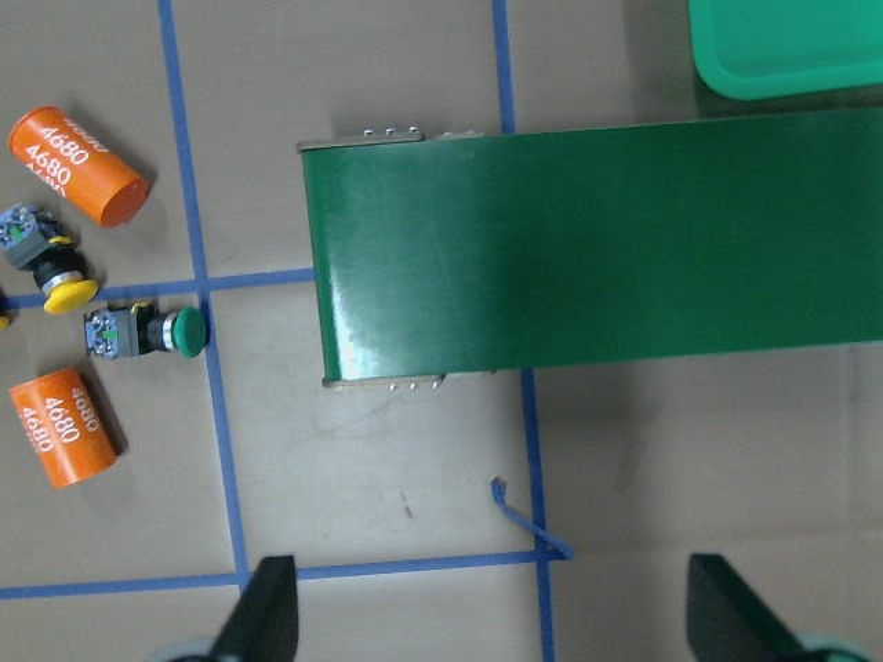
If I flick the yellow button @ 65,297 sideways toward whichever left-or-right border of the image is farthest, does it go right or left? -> right
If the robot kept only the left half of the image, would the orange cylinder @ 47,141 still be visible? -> yes
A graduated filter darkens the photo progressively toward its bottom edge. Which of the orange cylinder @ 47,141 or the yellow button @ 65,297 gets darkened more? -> the yellow button
